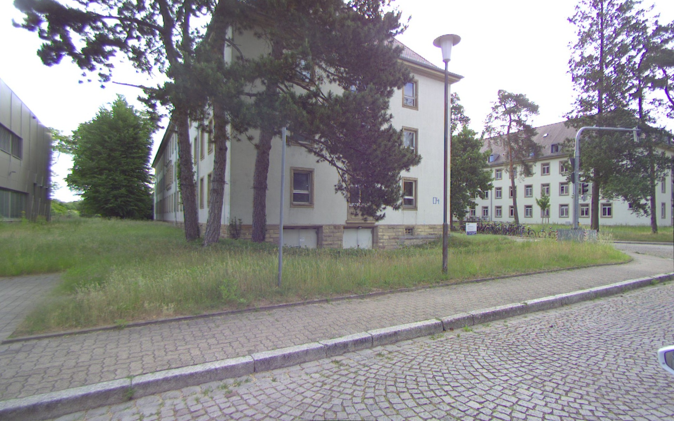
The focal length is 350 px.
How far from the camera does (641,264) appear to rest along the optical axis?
10958 mm

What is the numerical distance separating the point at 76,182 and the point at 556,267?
49.7 meters

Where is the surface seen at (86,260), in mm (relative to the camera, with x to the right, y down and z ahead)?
(-6667, 1201, 9111)

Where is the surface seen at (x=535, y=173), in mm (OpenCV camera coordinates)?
(34489, -6677, 60916)

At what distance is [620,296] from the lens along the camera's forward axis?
6985mm

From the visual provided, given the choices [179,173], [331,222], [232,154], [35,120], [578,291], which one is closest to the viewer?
[578,291]

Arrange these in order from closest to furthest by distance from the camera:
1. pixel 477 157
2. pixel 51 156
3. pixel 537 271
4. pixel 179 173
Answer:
1. pixel 537 271
2. pixel 179 173
3. pixel 477 157
4. pixel 51 156

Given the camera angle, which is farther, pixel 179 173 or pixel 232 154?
pixel 232 154

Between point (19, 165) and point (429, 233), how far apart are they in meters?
32.2

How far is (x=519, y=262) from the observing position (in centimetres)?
984

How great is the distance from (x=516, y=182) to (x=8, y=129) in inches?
2704

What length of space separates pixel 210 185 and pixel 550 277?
11120mm

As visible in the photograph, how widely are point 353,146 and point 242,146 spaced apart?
865 centimetres

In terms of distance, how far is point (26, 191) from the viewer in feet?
96.3

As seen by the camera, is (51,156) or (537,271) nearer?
(537,271)

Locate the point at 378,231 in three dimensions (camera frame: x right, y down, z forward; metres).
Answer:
(2.59, 1.19, 23.22)

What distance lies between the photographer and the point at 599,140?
29.0m

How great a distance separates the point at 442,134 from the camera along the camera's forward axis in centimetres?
805

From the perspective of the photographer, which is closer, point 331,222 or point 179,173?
point 179,173

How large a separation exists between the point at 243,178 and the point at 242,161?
0.89 m

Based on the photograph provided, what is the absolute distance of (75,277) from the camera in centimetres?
624

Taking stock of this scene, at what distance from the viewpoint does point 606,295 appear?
7369mm

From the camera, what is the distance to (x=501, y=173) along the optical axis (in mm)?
66502
